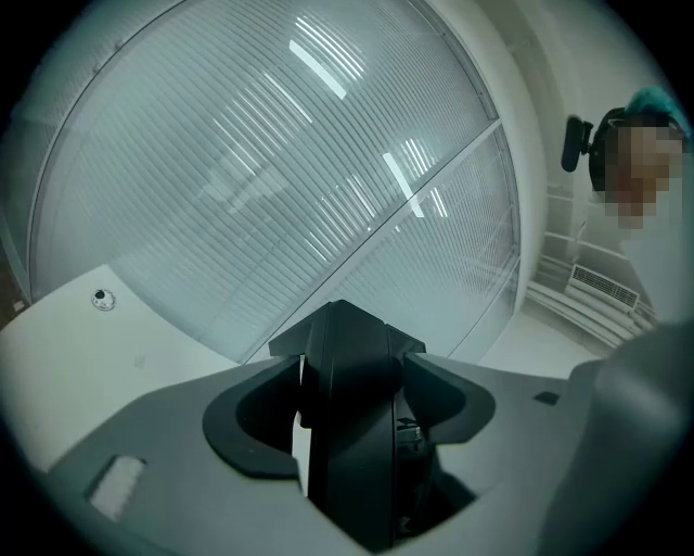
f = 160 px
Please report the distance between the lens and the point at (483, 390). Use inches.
about 1.9 inches
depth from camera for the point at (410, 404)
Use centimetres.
about 9.2 centimetres
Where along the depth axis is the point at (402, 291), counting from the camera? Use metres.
about 0.621 metres
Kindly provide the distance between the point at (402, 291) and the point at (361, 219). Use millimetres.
about 325 millimetres
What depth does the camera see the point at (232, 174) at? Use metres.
about 0.298 metres
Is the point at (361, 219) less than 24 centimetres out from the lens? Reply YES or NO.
NO
